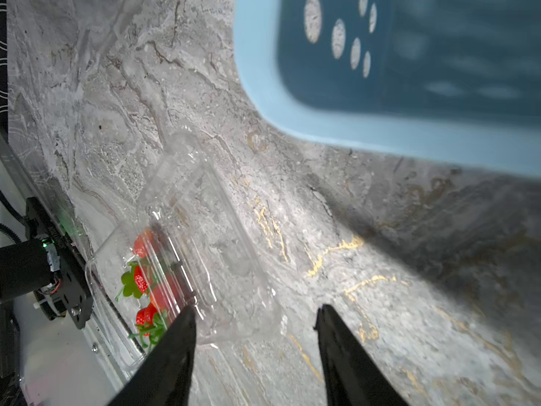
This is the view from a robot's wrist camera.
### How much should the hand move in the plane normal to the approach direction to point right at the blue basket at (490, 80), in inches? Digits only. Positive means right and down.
[3.3, -3.0]

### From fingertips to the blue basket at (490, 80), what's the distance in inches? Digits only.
4.7

